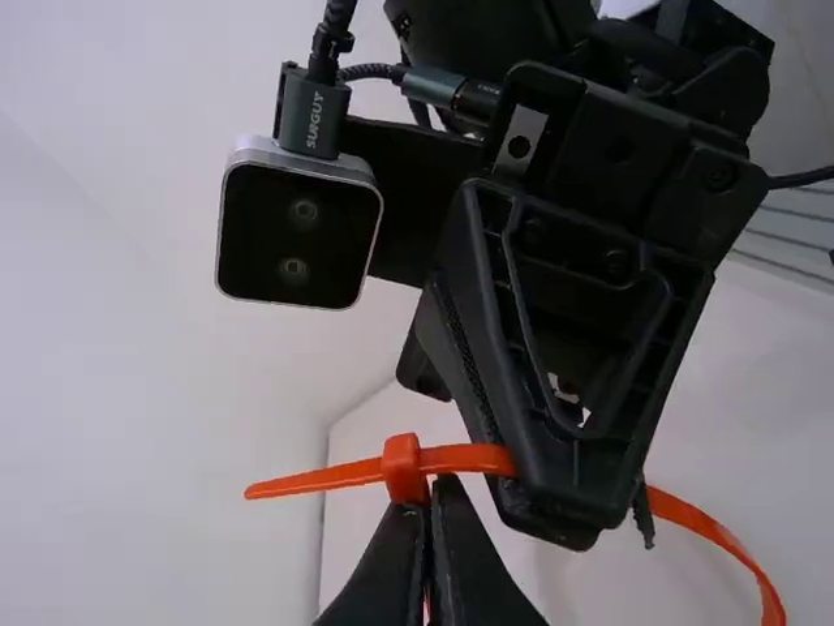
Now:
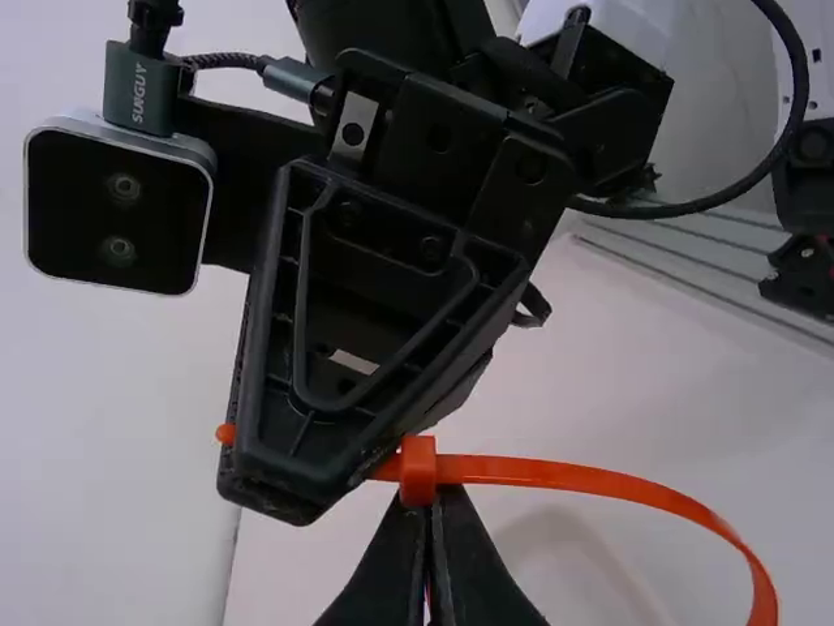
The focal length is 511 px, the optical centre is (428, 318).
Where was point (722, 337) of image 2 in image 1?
[790, 307]
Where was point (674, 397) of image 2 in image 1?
[742, 369]
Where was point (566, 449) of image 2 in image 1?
hidden
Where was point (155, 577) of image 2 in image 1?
[257, 552]
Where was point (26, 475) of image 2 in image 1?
[147, 462]
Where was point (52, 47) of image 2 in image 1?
[137, 80]
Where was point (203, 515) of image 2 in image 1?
[292, 499]
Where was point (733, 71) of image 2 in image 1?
[792, 32]
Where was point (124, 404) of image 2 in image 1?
[216, 400]
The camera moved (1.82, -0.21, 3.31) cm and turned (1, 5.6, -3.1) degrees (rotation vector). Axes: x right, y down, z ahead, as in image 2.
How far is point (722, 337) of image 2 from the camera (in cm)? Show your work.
Same point in image 1: (790, 307)
Lens distortion: small
With the camera's turn undone = (790, 307) rotated by (-1, -5.6, 3.1) degrees = (720, 333)
Disparity in y = 333 - 337 = -4 px, too small to triangulate
Depth by eye: about 51.5 cm
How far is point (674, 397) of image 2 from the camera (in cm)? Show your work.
Same point in image 1: (742, 369)
Lens distortion: small
With the camera's turn undone = (742, 369) rotated by (-1, -5.6, 3.1) degrees = (674, 390)
Disparity in y = 390 - 397 = -7 px, too small to triangulate
Depth by eye: about 48.9 cm
